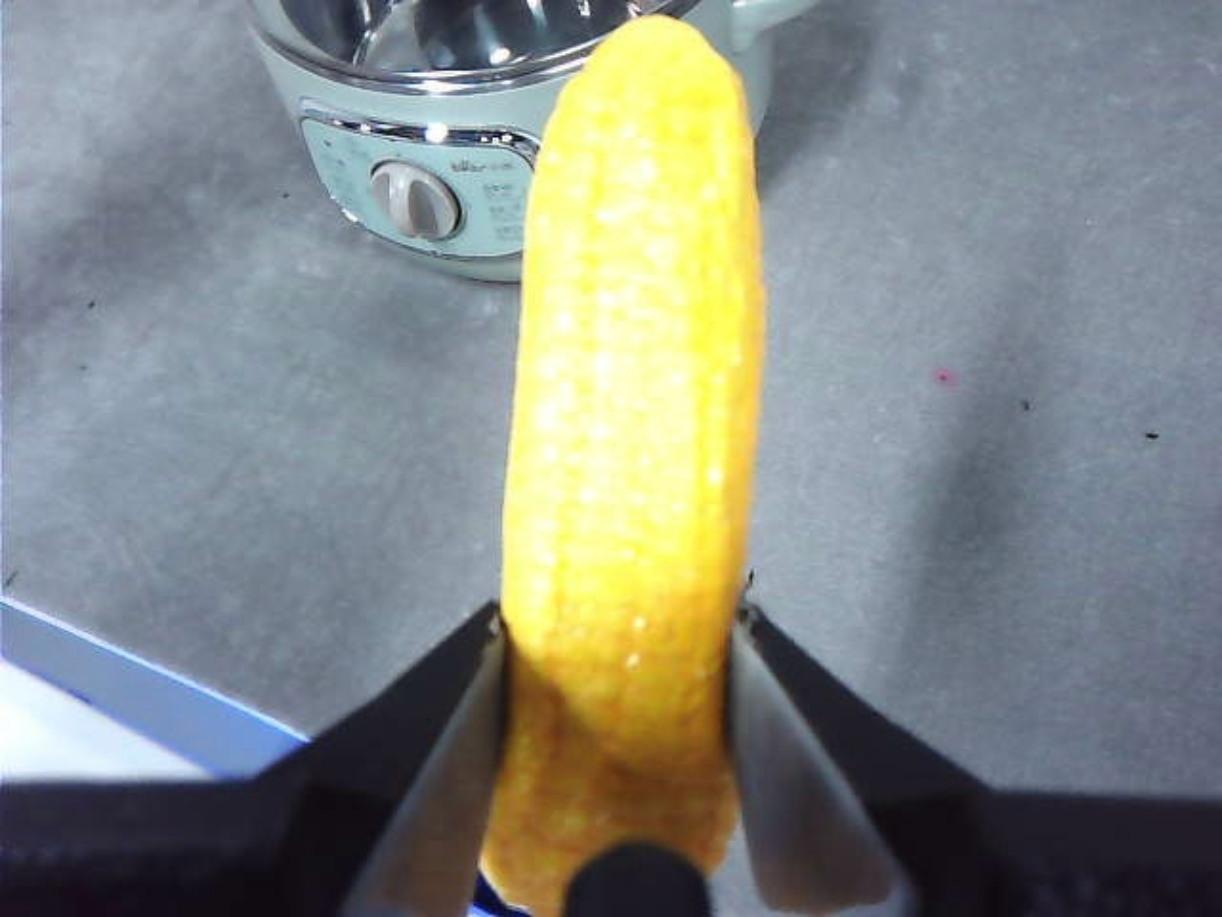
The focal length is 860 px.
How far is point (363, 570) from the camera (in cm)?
39.0
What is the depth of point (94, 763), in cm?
37.5
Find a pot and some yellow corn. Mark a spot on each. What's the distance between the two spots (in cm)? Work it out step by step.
Pot: pixel (476, 191), depth ~ 35.7 cm
Yellow corn: pixel (638, 383), depth ~ 11.3 cm
Offset across the image ~ 11.8 cm
Depth offset = 35.7 - 11.3 = 24.4 cm
Distance = sqrt(offset across the image**2 + depth offset**2) = sqrt(11.8**2 + 24.4**2) = 27.1 cm
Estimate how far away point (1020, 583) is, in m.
0.35
